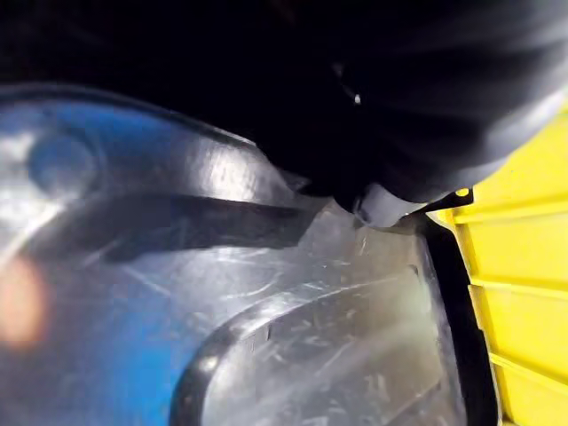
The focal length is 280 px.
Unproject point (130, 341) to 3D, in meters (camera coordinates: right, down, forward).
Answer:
(-0.041, 0.029, 0.072)

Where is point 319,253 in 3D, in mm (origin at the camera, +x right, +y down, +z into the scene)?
(12, 10, 111)

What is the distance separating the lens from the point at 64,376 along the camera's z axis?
0.064 m

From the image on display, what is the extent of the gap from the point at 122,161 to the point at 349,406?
12.0 cm

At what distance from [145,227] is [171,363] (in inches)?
1.50

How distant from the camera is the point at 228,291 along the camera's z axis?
88 mm

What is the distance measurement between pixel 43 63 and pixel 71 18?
1.3 cm

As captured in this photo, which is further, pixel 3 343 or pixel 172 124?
pixel 172 124

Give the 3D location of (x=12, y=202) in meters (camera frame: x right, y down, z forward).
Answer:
(-0.061, -0.006, 0.060)

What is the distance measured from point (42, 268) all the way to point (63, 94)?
4.2cm

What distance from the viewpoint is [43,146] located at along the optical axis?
0.065 metres

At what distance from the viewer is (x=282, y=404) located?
0.095 meters

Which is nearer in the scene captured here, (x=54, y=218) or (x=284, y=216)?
(x=54, y=218)

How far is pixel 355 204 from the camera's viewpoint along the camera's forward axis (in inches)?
4.09

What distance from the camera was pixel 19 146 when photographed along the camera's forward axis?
62 millimetres

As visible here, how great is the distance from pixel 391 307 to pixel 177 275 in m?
0.105

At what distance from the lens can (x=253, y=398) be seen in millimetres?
88

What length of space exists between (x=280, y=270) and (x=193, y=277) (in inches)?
1.18

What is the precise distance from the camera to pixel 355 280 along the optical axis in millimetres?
122

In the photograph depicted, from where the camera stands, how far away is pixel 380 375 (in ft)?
0.419
